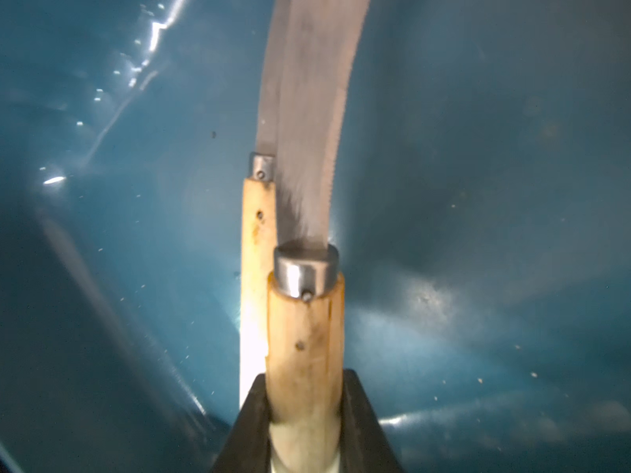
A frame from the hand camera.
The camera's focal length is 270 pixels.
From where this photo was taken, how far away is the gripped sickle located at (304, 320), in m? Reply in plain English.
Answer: Relative to the camera, the gripped sickle located at (304, 320) sits at a depth of 0.065 m.
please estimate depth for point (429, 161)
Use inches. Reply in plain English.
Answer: The distance from the camera to point (429, 161) is 3.8 in.
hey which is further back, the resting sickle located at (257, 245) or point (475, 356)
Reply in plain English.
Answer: Of the resting sickle located at (257, 245) and point (475, 356), the one sitting further away is point (475, 356).
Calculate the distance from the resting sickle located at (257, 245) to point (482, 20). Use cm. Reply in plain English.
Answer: The straight-line distance between the resting sickle located at (257, 245) and point (482, 20) is 9.7 cm.
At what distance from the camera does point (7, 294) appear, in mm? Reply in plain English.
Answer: In this image, the depth of point (7, 294) is roughly 132 mm.
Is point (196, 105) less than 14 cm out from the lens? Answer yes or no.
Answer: Yes
